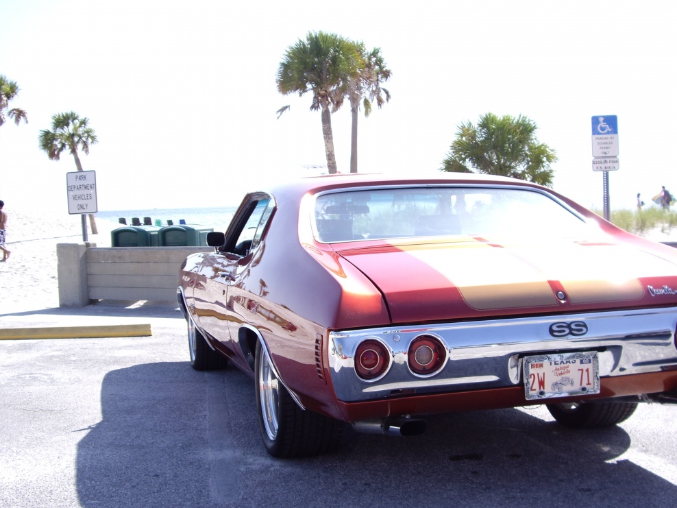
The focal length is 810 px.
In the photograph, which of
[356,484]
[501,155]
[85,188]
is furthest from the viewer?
[501,155]

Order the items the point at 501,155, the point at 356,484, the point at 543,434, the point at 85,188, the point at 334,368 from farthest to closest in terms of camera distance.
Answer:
the point at 501,155
the point at 85,188
the point at 543,434
the point at 356,484
the point at 334,368

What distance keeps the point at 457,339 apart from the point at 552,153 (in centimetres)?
2532

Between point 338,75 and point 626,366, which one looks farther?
point 338,75

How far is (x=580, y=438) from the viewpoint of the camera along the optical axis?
449 centimetres

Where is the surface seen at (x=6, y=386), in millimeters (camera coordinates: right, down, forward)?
(-2644, 1056, 6531)

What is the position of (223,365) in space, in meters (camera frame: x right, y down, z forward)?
(-1.00, 0.97, 7.08)

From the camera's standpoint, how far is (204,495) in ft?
12.2

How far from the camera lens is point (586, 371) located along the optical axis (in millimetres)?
3342

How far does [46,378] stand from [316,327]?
4.32 m

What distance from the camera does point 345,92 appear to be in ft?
97.2

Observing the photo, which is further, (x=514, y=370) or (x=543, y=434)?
(x=543, y=434)

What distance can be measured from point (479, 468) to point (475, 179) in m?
1.63

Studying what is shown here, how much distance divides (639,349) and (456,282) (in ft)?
2.76

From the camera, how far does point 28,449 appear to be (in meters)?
4.63

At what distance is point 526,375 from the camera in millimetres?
3274

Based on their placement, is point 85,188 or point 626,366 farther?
point 85,188

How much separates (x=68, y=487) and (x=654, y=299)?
112 inches

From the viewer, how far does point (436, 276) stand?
336 centimetres

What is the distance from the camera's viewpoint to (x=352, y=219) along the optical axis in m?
4.22

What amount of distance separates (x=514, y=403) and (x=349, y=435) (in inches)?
60.6

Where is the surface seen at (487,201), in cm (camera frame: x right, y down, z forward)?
(82, -29, 446)

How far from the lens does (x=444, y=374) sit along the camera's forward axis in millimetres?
3193
